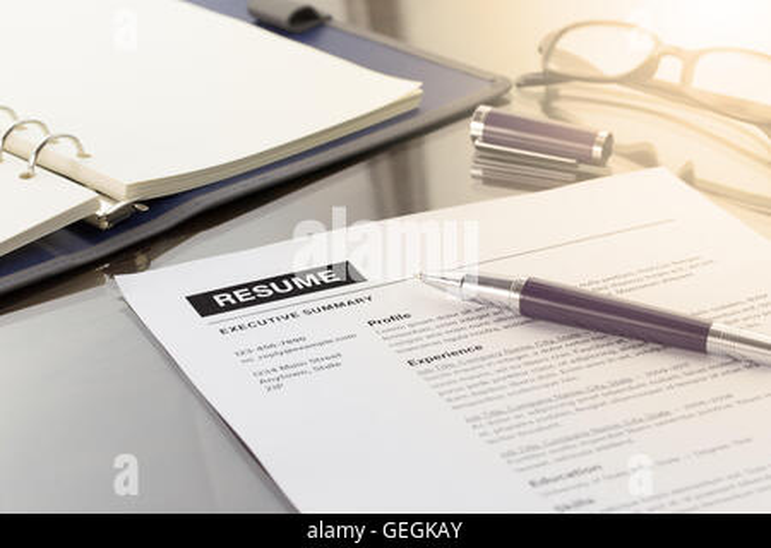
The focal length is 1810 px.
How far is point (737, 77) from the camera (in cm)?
54.6
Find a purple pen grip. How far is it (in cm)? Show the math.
Location: (610, 315)
Opposite edges: (521, 295), (706, 338)
Apparent size = √((706 − 521)² + (338 − 295)²) = 190 px
Actual size ≈ 4.5 cm
Distance = focal length × actual size / apparent size = 1810 × 4.5 / 190 = 42.9 cm
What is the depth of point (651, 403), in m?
0.41
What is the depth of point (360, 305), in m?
0.45
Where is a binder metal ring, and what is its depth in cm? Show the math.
Location: (47, 142)
Opposite edges: (19, 175), (79, 139)
Apparent size = √((79 − 19)² + (175 − 139)²) = 70 px
Actual size ≈ 1.9 cm
Distance = focal length × actual size / apparent size = 1810 × 1.9 / 70 = 49.1 cm
